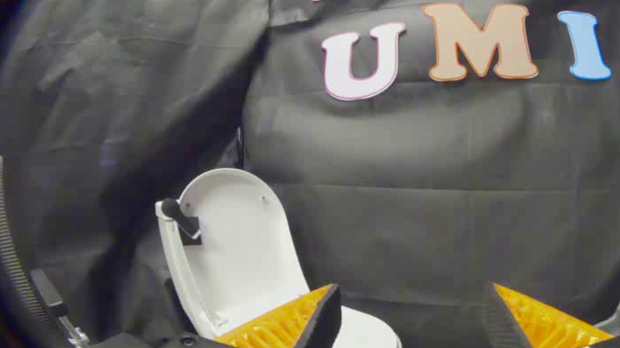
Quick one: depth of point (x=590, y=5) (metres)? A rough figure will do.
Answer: roughly 0.40 m
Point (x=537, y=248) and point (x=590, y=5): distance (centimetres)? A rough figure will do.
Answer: roughly 85 cm
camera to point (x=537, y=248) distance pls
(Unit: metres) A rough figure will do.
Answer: roughly 0.55 m
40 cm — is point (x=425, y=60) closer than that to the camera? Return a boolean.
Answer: false
